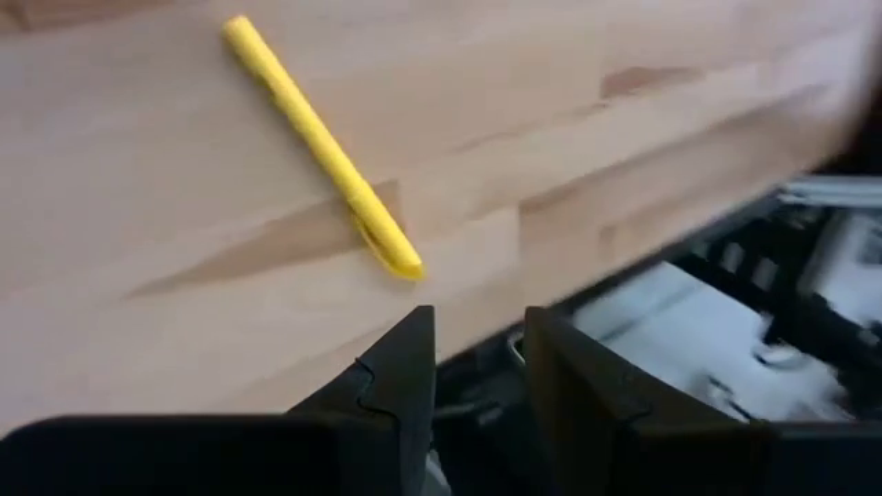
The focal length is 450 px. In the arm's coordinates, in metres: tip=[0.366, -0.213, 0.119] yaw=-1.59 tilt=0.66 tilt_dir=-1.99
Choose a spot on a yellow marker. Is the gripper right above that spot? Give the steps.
Yellow marker: at (320, 142)
Spot straight below the gripper: (307, 173)
Offset right in the picture ≈ 0.006 m
Offset up in the picture ≈ 0.014 m
Picture right, in the arm's axes = (cos(yaw), sin(yaw)) = (cos(-1.59), sin(-1.59)) = (-0.019, -1.000)
Picture up, in the arm's axes = (-sin(yaw), cos(yaw)) = (1.000, -0.019)
Move = offset right × picture right + offset up × picture up = 0.006 × (-0.019, -1.000) + 0.014 × (1.000, -0.019) = (0.014, -0.006) m
New position = tip + move = (0.366, -0.213) + (0.014, -0.006) = (0.380, -0.219) m
Length of the move = √(0.014² + (-0.006)²) = 0.015 m
Lined up (within 0.02 m)? 0.015 < 0.02, so yes
